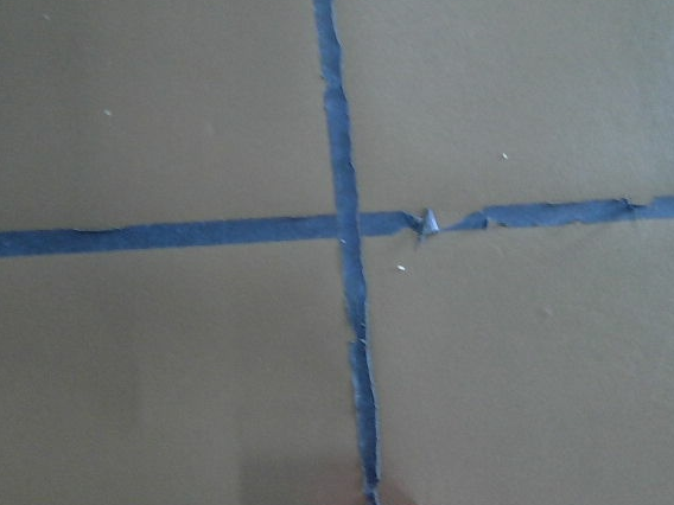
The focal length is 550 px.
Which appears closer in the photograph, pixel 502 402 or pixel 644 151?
pixel 502 402

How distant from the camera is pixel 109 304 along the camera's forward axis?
21.9 cm

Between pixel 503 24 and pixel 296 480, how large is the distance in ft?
0.711

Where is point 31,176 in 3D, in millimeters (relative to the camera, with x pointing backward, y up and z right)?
(-222, 31, -123)

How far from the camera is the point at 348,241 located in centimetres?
23.1

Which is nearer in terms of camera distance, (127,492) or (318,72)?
(127,492)

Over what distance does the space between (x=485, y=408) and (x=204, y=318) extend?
4.76 inches

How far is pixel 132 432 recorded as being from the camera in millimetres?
214

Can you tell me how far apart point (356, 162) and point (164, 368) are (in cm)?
11.5

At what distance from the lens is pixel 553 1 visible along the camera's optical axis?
25.4cm

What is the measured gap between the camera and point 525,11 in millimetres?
252

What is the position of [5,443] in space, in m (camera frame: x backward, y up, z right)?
(-0.209, -0.073, -0.126)

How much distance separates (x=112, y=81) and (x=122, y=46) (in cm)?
1.6

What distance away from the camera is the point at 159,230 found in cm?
22.4

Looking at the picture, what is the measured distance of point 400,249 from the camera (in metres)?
0.233

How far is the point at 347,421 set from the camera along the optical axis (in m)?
0.222

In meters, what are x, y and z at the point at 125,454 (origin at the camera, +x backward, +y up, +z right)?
(-0.212, -0.078, -0.081)

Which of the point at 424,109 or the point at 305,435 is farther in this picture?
the point at 424,109

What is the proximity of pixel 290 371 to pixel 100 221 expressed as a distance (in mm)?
98

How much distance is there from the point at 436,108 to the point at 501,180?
0.043 m

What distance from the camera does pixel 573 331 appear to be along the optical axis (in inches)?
9.28
